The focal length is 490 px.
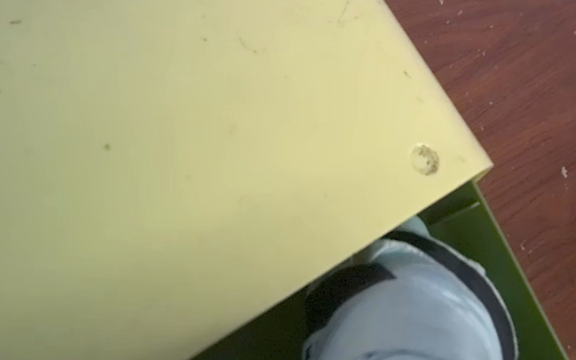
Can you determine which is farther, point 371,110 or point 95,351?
point 371,110

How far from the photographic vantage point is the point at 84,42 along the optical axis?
0.454ft

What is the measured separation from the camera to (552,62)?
1.581ft

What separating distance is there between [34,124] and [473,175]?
11.8 centimetres

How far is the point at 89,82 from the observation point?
0.444 feet

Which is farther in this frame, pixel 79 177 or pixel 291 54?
pixel 291 54

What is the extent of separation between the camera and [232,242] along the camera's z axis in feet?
0.421

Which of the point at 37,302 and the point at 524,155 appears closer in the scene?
the point at 37,302

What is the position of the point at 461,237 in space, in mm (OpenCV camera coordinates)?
(72, 22, 197)

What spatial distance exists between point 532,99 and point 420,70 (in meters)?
0.365

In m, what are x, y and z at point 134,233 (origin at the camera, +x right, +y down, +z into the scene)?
(-0.034, 0.011, 0.126)

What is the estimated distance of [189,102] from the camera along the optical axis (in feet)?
0.452

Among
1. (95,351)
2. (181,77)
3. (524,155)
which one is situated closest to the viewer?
(95,351)

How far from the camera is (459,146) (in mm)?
149

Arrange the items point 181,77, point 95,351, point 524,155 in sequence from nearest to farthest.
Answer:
point 95,351
point 181,77
point 524,155

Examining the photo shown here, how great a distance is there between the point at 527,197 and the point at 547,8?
0.244 m

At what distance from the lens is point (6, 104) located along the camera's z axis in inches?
5.13

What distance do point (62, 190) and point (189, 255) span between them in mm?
31

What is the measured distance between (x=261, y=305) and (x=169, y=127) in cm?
4.8

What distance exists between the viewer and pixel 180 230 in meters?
0.127

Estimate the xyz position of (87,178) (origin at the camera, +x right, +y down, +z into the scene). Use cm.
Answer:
(-4.5, -0.1, 12.8)

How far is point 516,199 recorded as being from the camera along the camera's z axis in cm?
40.6

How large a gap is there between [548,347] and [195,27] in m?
0.159
